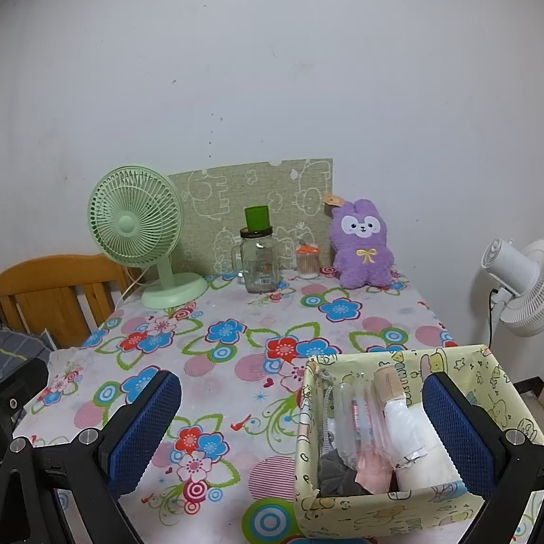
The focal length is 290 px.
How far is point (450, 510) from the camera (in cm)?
15.2
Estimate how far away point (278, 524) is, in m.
0.203
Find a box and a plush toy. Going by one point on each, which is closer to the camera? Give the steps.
Box: pixel (473, 368), depth ~ 27.2 cm
Plush toy: pixel (357, 230), depth ~ 63.9 cm
Comparison: 27.2 < 63.9
Answer: box
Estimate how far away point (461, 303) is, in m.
0.838
